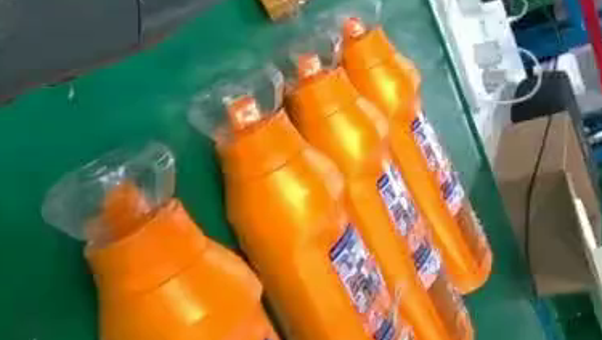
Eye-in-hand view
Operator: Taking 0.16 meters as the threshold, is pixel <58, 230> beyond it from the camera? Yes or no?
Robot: Yes.
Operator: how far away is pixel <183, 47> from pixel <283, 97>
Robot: 0.072 meters.
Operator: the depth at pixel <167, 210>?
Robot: 0.330 meters.
